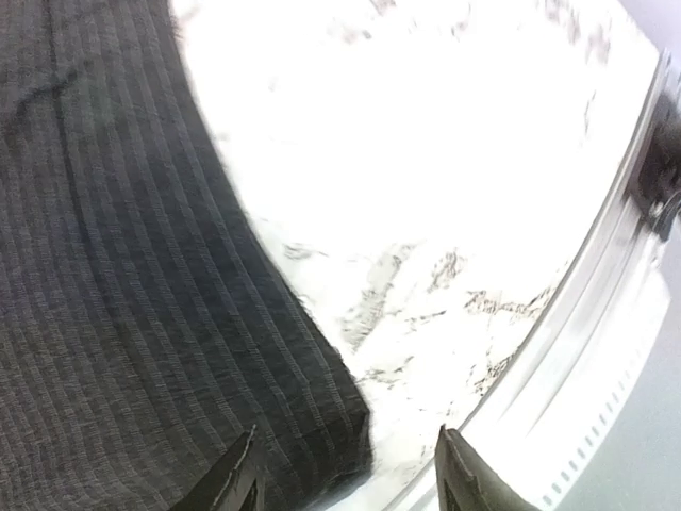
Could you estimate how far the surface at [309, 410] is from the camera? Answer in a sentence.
The estimated depth of the surface at [309, 410] from the camera is 153 millimeters.

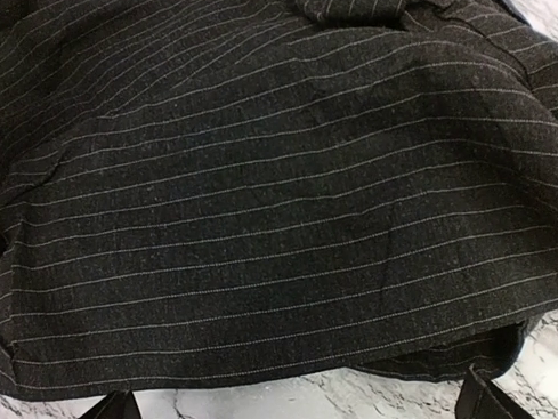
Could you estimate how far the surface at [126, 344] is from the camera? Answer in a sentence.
The estimated depth of the surface at [126, 344] from the camera is 156 millimeters.

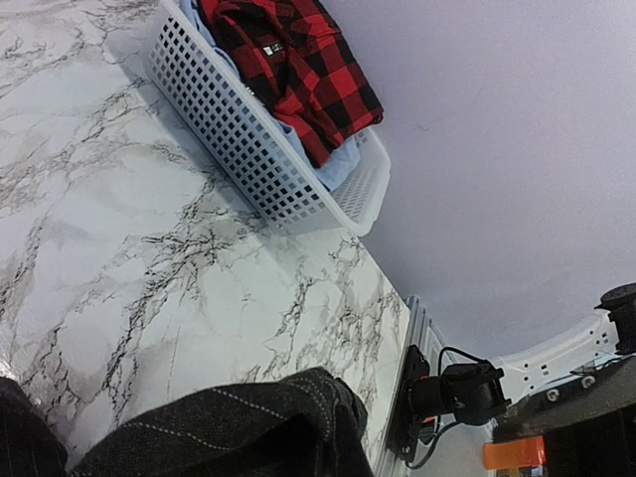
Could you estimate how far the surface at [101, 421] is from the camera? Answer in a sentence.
The estimated depth of the surface at [101, 421] from the camera is 172 millimeters.

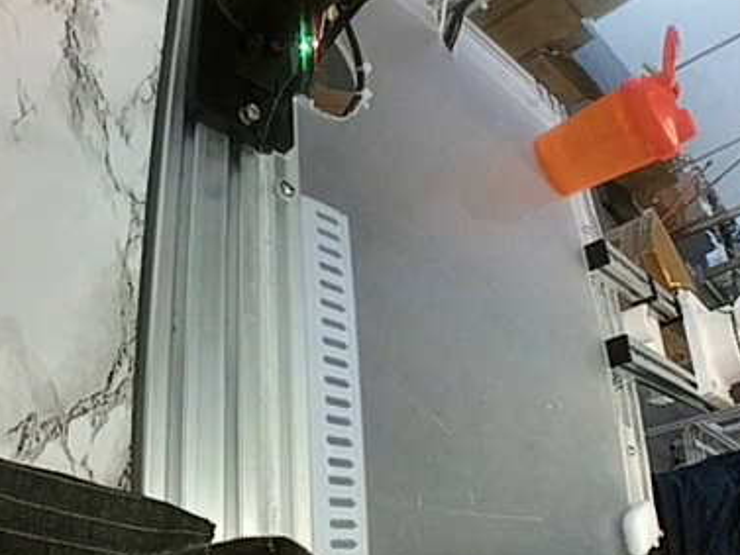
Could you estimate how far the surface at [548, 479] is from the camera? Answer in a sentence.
The estimated depth of the surface at [548, 479] from the camera is 468 millimeters.

